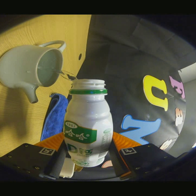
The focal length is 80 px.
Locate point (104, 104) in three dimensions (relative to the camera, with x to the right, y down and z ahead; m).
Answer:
(0.007, 0.007, 0.089)

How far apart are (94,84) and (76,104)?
29 mm

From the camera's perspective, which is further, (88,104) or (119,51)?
(119,51)

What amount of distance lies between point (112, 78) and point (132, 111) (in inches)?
11.31

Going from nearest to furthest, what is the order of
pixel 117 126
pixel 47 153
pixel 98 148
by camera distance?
pixel 47 153 < pixel 98 148 < pixel 117 126

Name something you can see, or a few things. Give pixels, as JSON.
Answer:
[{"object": "teapot", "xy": [27, 71]}]

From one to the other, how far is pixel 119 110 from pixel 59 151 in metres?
0.489

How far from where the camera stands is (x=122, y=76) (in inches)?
21.55

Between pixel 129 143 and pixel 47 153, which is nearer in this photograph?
pixel 47 153

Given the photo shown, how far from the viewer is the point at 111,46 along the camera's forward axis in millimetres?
522

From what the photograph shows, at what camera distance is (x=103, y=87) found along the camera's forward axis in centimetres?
9.1

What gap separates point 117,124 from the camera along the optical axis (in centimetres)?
50.6

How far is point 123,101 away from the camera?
0.533 metres

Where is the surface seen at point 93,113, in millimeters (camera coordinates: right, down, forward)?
(-4, 16, 78)

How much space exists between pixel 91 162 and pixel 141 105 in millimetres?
558

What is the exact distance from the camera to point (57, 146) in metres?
0.074

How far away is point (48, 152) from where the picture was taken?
0.169 ft

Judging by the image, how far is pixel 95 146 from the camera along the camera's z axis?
3.17 inches
